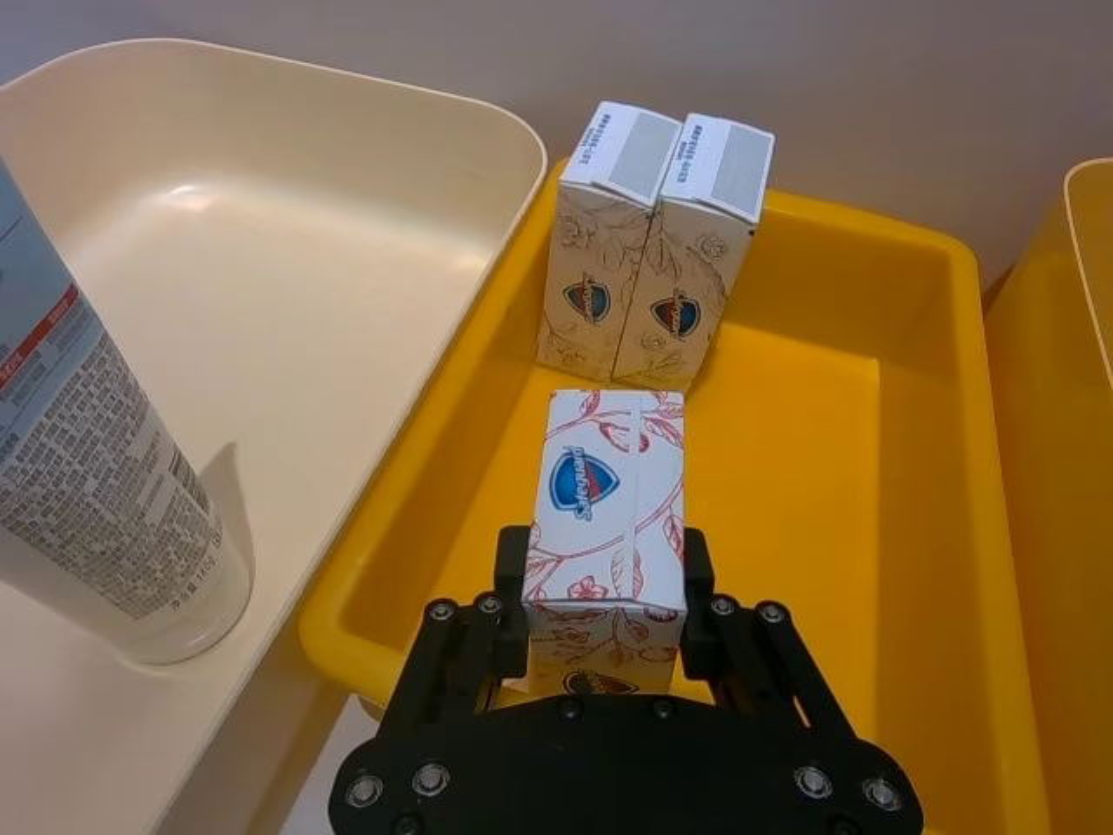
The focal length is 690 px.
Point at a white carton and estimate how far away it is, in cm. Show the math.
Pixel: (607, 514)
Endpoints: (529, 543), (682, 542)
Span in pixels = √((682 - 529)² + (543 - 542)²) = 153 px
Physical span ≈ 3.4 cm
Depth = focal length · physical span / span in pixels = 690 · 3.4 / 153 = 15.3 cm
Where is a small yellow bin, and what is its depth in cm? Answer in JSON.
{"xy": [872, 521], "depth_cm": 27.7}
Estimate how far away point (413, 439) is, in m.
0.20
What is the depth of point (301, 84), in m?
0.34
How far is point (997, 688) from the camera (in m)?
0.17
